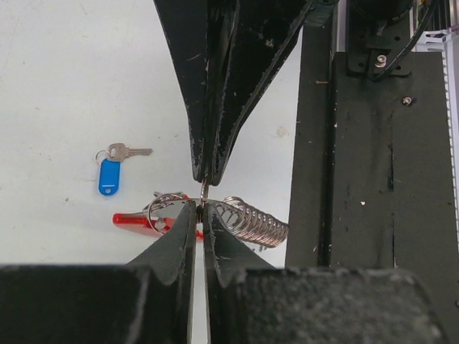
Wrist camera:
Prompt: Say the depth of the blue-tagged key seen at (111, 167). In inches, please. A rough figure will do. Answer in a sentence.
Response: The depth of the blue-tagged key seen at (111, 167) is 14in.

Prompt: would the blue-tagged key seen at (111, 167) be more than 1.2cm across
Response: yes

